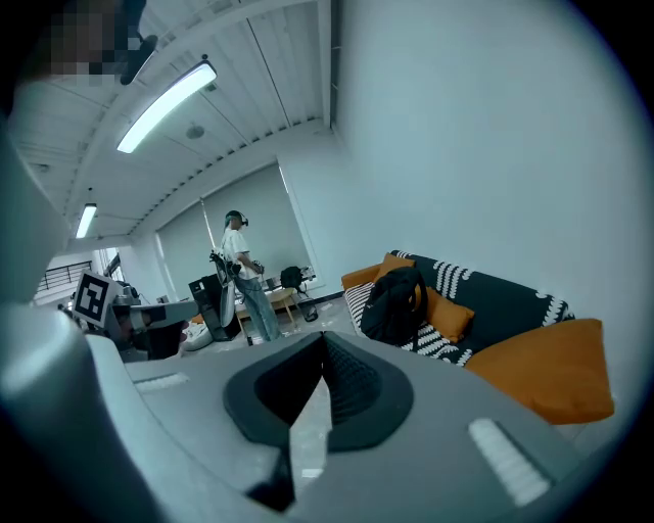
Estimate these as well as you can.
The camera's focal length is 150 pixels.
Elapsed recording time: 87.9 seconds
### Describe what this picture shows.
A wide-angle view past a dark gripper shows a white room with a person standing near a covered window and a couch with orange cushions, a black-and-white patterned cover and a black backpack.

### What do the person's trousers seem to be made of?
Blue denim

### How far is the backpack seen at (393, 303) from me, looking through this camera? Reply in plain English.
The depth of the backpack seen at (393, 303) is 0.75m.

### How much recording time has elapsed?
The elapsed recording time is 87.9 seconds.

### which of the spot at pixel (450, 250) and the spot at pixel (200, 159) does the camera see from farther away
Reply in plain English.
Of the spot at pixel (450, 250) and the spot at pixel (200, 159), the one farther from the camera is the spot at pixel (200, 159).

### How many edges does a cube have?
Twelve edges

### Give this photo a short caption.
Gripper view of a bright room with a couch

